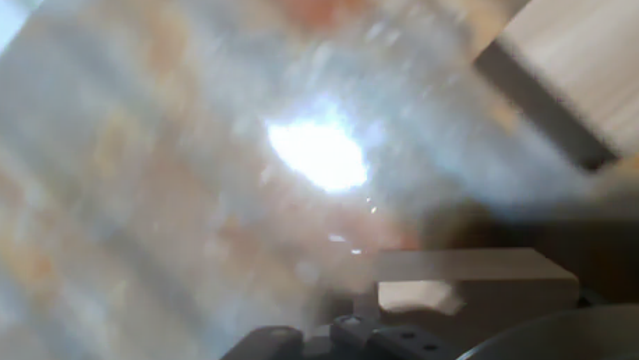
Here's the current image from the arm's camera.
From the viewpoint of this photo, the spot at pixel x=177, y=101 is 26.8 centimetres away.
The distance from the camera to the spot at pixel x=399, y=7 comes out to 25.9 centimetres.
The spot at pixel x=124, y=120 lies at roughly 27.0 centimetres from the camera.
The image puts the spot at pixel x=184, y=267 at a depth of 26.8 centimetres.
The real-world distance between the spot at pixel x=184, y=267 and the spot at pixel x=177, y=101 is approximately 6.9 centimetres.
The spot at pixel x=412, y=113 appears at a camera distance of 25.9 centimetres.
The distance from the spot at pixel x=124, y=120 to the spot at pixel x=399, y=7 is 12.4 centimetres.
